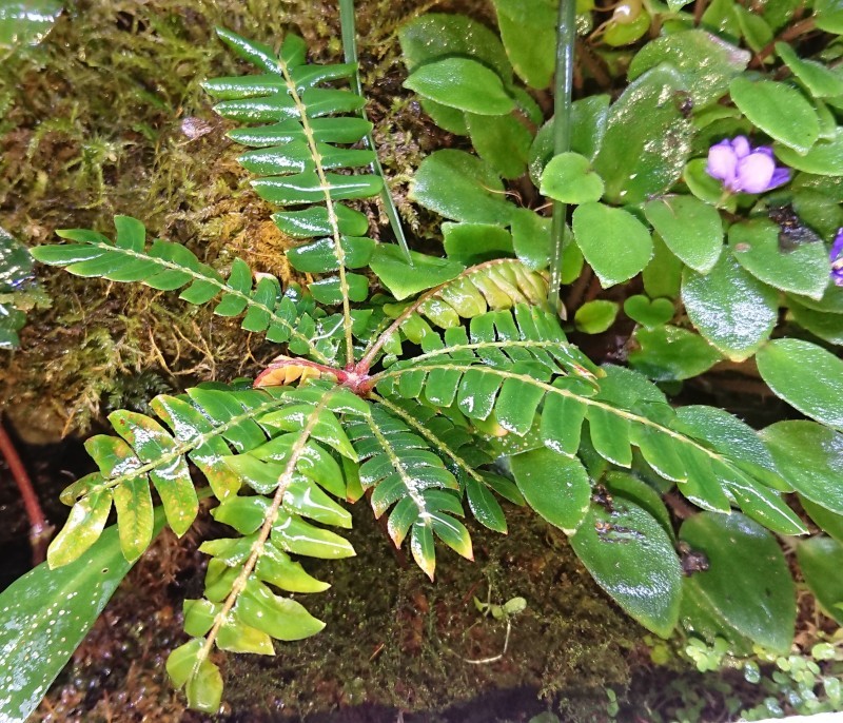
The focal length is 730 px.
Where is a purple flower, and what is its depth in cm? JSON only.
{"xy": [745, 167], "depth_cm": 16.8}
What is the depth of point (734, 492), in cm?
15.4
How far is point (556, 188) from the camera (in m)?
0.162
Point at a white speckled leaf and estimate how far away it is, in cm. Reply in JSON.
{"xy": [730, 308], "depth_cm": 17.8}
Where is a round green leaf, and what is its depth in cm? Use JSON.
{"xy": [632, 563], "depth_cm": 16.9}
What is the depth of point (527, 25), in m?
0.175
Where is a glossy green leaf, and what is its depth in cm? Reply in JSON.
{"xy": [741, 580], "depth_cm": 18.3}
